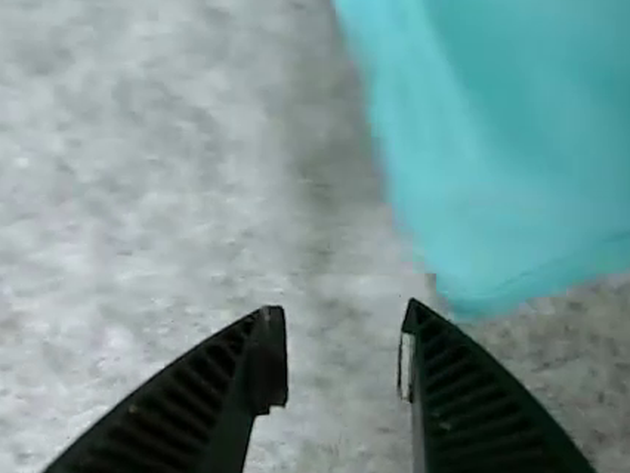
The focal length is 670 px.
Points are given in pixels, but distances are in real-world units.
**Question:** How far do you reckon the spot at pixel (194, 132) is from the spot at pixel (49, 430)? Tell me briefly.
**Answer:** roughly 8.6 centimeters

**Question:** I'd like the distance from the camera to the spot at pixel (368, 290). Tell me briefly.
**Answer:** 14.7 centimeters from the camera.

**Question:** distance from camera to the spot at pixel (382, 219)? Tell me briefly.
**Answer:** Roughly 14.2 centimeters from the viewpoint.

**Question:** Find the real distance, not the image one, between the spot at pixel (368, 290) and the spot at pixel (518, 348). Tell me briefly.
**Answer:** roughly 3.8 centimeters

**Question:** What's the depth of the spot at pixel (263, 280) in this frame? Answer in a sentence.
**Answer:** The depth is 14.6 centimeters.

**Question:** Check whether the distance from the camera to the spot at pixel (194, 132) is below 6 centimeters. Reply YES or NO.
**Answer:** NO

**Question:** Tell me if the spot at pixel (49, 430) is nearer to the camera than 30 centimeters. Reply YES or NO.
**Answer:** YES

